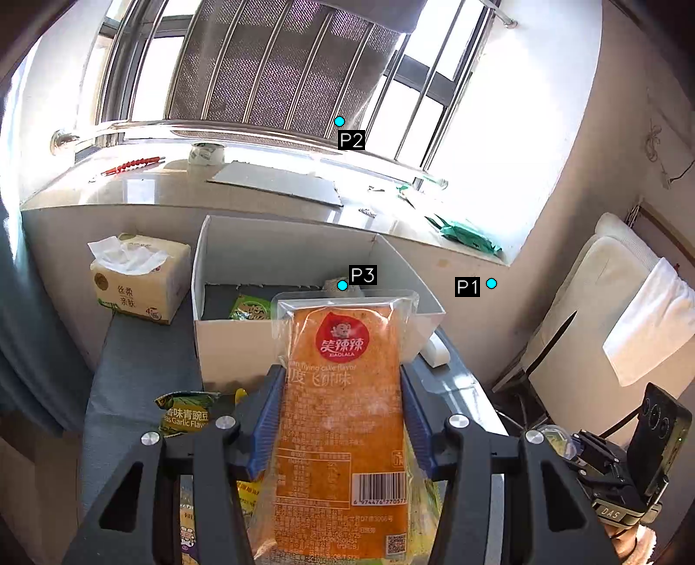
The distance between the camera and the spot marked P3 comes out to 43.9 cm.
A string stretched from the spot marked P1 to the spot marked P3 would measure 49.1 cm.
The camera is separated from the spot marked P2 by 69.2 cm.
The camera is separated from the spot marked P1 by 68.1 cm.
